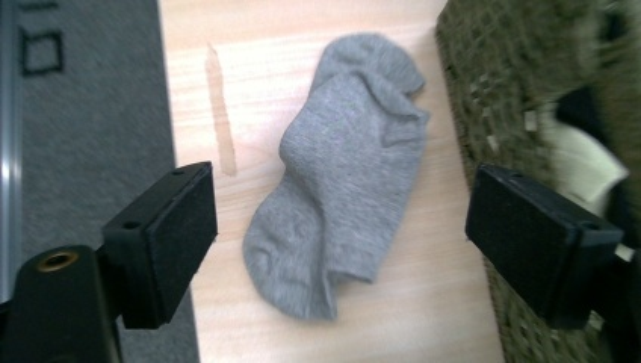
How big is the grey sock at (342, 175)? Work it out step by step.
Physical size ≈ 18.2 cm
Opposite edges: (290, 313), (392, 44)
Apparent size = √((392 - 290)² + (313 - 44)²) = 288 px
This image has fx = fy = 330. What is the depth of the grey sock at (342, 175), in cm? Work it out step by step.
Distance = focal length × physical size / apparent size = 330 × 18.2 / 288 = 20.9 cm
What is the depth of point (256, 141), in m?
0.21
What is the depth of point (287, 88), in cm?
21.3
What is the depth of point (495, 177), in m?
0.09
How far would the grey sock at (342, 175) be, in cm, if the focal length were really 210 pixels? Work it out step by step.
Distance = focal length × physical size / apparent size = 210 × 18.2 / 288 = 13.3 cm
